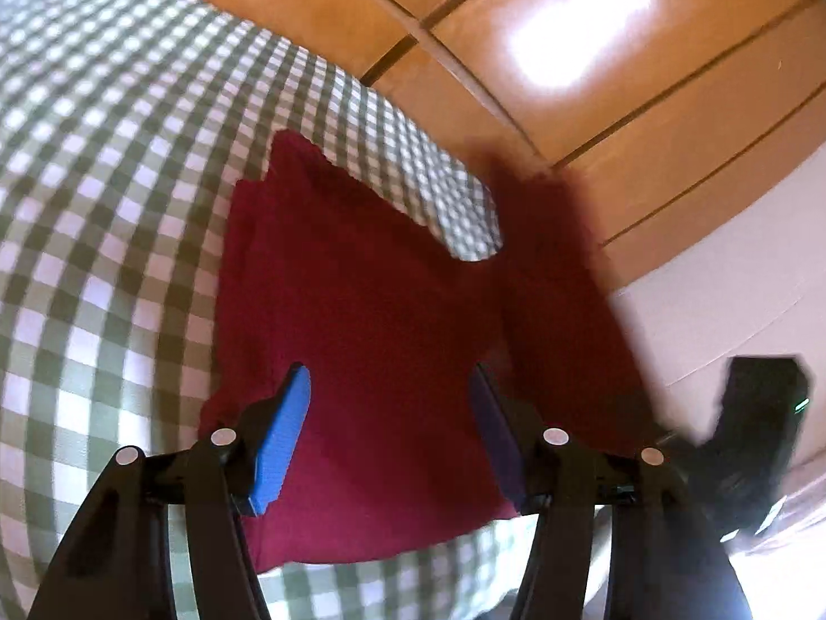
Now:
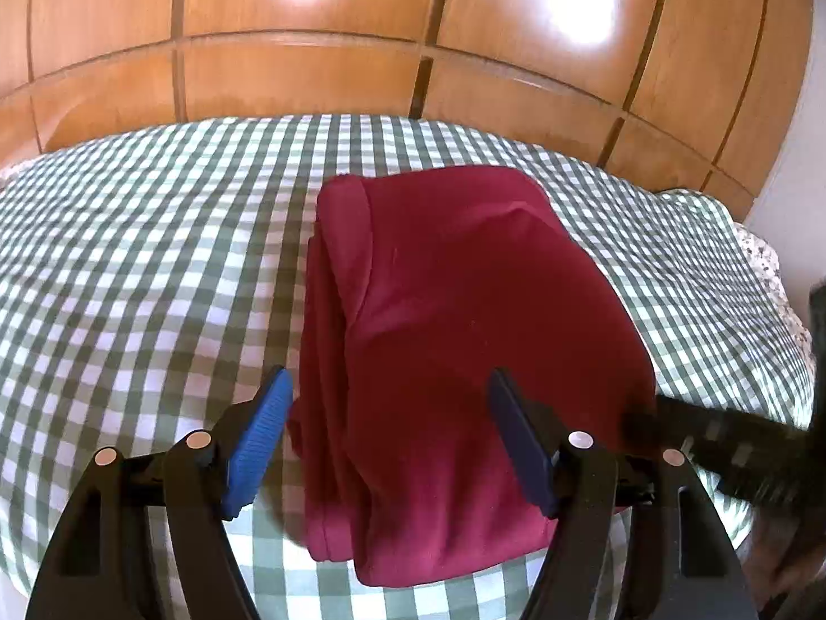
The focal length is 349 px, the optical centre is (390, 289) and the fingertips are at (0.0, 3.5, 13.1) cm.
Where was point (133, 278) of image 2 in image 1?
[23, 159]
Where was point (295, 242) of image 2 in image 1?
[216, 176]
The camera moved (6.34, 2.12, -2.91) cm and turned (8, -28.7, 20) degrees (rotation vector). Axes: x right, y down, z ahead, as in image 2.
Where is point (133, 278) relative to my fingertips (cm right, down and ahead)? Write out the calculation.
In image 1: (23, 159)
Lens distortion: too large to triangulate
Estimated depth: about 22.1 cm
Right of the camera: about -20.3 cm
Down from the camera: about -0.9 cm
Offset = (right, down, depth) - fingertips = (-20.3, -0.9, 22.1) - (0.0, 3.5, 13.1) = (-20.3, -4.4, 9.0) cm
Between the fingers? no
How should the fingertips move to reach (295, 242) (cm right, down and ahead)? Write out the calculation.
In image 1: (216, 176)
Lens distortion: too large to triangulate
Estimated depth: about 28.0 cm
Right of the camera: about -7.9 cm
Down from the camera: about -3.9 cm
Offset = (right, down, depth) - fingertips = (-7.9, -3.9, 28.0) - (0.0, 3.5, 13.1) = (-7.9, -7.4, 14.9) cm
Between the fingers? no
